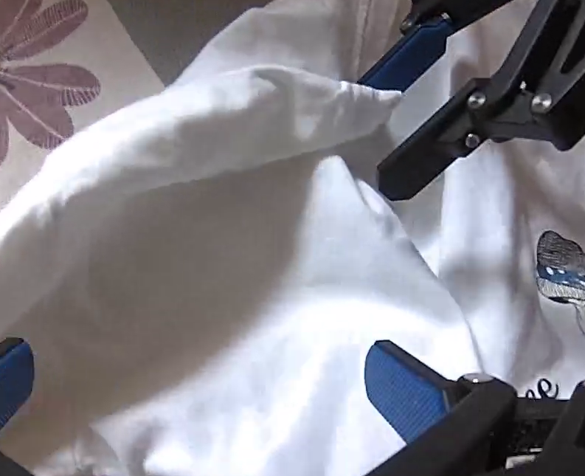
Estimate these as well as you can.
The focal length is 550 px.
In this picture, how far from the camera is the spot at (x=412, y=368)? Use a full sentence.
From where the picture was taken, the spot at (x=412, y=368) is about 12.4 cm away.
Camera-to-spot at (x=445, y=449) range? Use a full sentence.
Seen from the camera, the spot at (x=445, y=449) lies at a depth of 7.6 cm.
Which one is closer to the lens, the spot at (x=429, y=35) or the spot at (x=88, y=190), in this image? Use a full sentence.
Comparing how far the spot at (x=429, y=35) and the spot at (x=88, y=190) are from the camera, the nearer is the spot at (x=88, y=190).
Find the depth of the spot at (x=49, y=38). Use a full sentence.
The camera is separated from the spot at (x=49, y=38) by 21.8 cm.
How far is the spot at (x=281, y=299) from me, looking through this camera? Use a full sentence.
The camera is separated from the spot at (x=281, y=299) by 19.8 cm.
